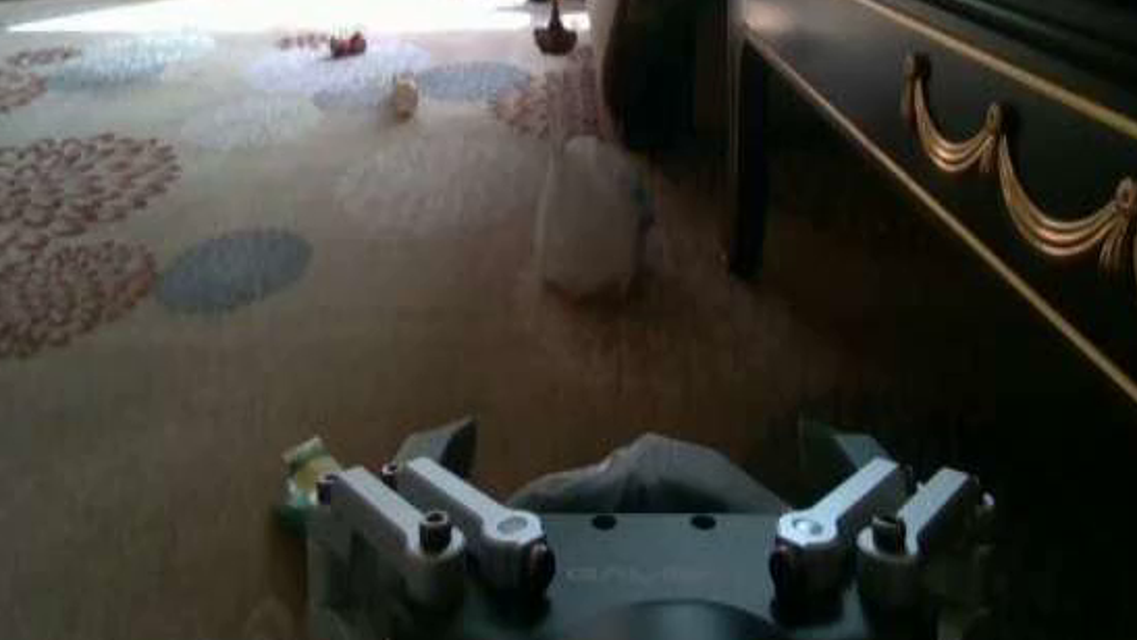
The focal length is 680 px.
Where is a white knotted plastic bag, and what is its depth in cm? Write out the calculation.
Position in the image: (593, 217)
Endpoints: (539, 209), (647, 227)
Size in pixels = sqrt((647 - 539)^2 + (227 - 209)^2) = 109 px
Real size: about 17.3 cm
Depth = focal length * real size / size in pixels = 680 * 17.3 / 109 = 107.9 cm
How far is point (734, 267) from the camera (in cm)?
112.2
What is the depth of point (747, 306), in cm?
105.2
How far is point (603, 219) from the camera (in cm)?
103.6
